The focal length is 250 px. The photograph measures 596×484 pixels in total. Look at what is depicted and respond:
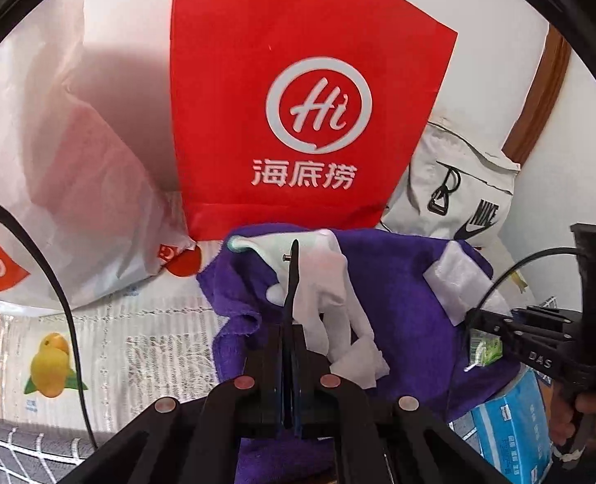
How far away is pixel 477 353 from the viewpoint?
21.3 cm

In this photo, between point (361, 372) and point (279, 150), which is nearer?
point (361, 372)

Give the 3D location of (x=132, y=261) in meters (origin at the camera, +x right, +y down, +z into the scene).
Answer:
(-0.141, 0.013, 0.182)

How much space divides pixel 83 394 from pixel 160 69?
1.105 ft

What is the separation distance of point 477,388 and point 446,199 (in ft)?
0.752

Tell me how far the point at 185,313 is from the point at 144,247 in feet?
0.233

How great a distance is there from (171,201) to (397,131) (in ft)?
0.847

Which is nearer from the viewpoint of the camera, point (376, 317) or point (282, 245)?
point (282, 245)

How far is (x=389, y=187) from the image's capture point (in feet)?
0.851

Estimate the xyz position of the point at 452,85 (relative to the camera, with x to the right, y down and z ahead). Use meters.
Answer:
(0.274, -0.283, 0.318)

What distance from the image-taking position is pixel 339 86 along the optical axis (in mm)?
164

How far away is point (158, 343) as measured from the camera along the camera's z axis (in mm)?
179

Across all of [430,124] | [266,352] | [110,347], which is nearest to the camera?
[266,352]

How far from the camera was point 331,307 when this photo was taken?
19.6 cm

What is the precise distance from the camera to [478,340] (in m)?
0.217

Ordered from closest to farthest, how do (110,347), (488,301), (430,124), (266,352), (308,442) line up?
(266,352)
(308,442)
(110,347)
(488,301)
(430,124)

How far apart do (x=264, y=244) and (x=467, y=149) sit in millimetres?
291

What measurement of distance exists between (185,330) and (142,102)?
0.869 ft

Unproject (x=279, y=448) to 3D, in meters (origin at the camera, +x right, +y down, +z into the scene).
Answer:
(-0.009, 0.125, 0.115)

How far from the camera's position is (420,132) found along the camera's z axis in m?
0.211

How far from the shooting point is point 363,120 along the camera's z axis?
190mm

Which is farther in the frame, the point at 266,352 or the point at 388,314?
the point at 388,314

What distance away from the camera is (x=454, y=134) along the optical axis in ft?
0.832
